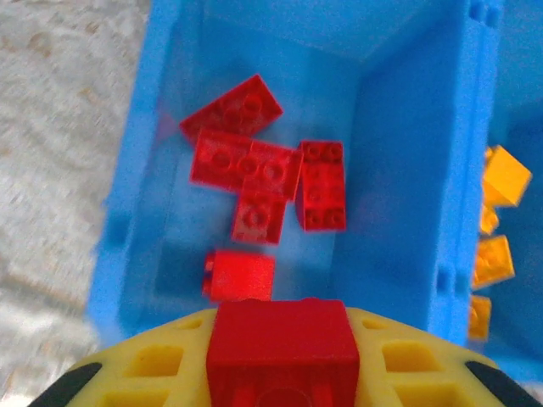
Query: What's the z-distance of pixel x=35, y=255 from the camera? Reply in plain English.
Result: It's 21.1cm away.
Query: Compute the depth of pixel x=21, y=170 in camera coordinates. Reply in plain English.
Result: That's 21.1cm.
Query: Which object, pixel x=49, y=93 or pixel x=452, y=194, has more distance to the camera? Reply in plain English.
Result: I'd go with pixel x=49, y=93.
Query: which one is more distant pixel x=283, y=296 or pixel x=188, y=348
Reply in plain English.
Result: It's pixel x=283, y=296.
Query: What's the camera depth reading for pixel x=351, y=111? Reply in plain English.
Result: 26.4cm or so.
